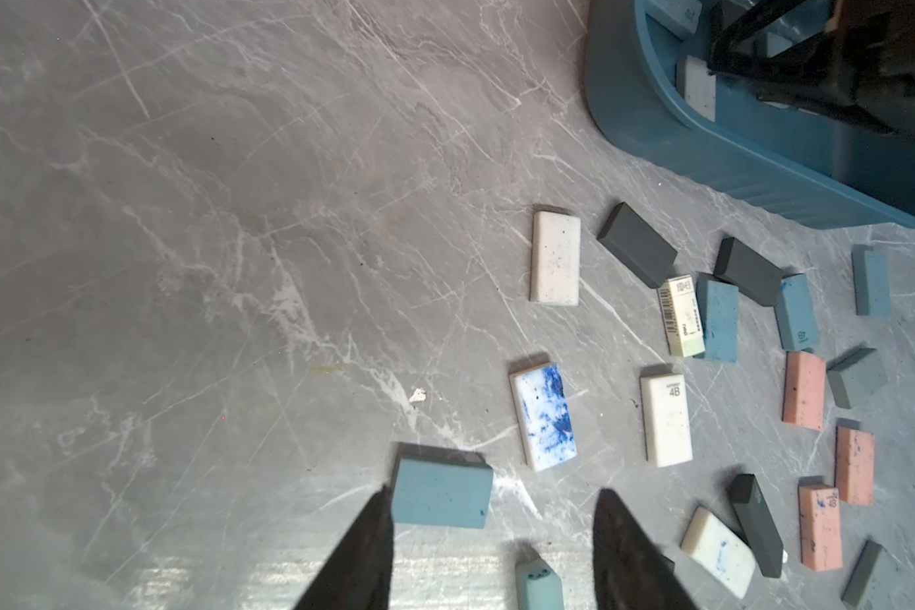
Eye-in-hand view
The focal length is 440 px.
* **offset from gripper axis to the box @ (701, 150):** right 10.2 cm and up 3.6 cm
* **the light blue eraser left/right of gripper:** left
* **the box forward offset from the fingertips along the gripper's axis:** 15.9 cm
